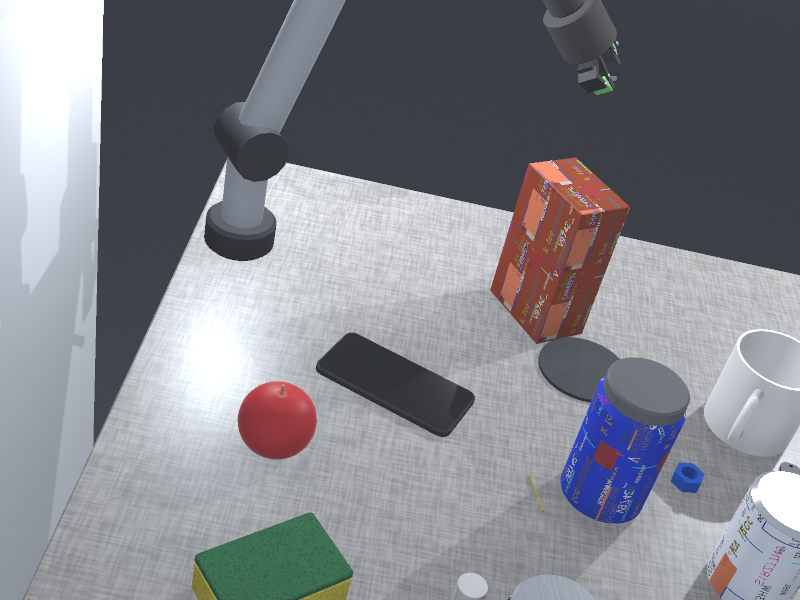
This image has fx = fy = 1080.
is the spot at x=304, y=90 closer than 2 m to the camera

no

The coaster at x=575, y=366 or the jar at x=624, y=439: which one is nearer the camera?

the jar

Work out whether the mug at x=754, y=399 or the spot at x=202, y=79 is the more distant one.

the spot at x=202, y=79

